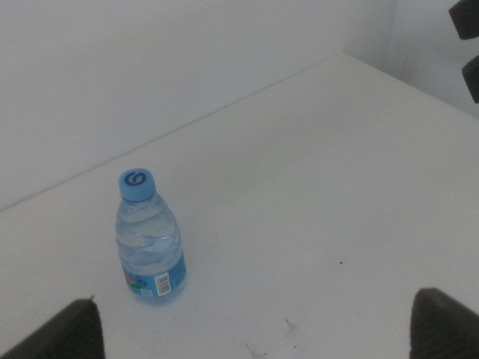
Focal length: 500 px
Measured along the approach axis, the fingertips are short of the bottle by 33.4cm.
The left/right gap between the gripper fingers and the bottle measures 9.0cm to the left.
